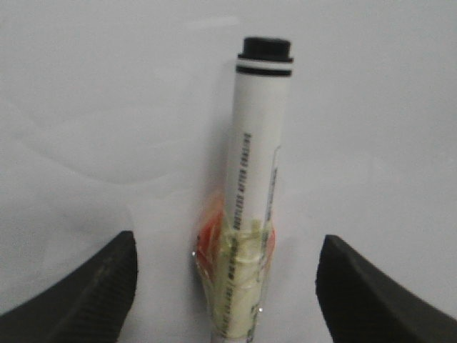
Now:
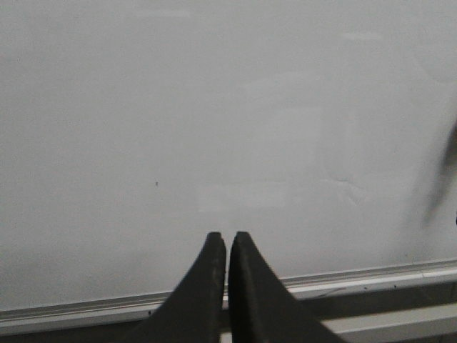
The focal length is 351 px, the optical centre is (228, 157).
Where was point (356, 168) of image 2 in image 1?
out of view
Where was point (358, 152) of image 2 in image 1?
out of view
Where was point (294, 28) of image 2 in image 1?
out of view
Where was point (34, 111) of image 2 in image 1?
out of view
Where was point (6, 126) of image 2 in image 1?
out of view
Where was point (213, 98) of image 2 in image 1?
out of view
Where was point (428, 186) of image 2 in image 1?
out of view
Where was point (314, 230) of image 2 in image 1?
out of view
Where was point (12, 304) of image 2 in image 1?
out of view
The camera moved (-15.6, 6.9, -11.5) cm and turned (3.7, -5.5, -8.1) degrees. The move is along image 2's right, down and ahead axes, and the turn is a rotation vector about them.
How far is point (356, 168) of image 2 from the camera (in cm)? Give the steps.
Same point in image 1: out of view, so can't triangulate
Depth by eye ≈ 23.9 cm
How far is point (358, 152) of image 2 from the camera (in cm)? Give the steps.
Same point in image 1: out of view, so can't triangulate
Depth by eye ≈ 23.6 cm
